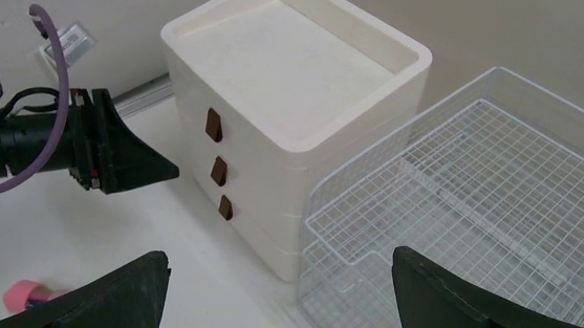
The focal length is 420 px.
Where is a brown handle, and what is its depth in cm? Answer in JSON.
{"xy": [214, 128], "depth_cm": 46.5}
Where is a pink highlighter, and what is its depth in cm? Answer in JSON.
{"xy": [25, 294], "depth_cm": 50.8}
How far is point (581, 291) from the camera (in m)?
0.56
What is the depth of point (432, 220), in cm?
63.2
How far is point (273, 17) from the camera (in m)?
0.53
